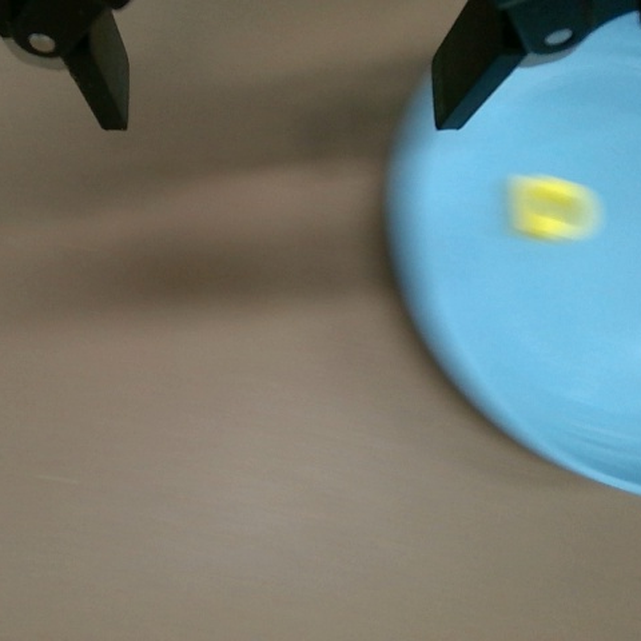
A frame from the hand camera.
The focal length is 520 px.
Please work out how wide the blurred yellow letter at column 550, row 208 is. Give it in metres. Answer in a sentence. It measures about 0.026 m.
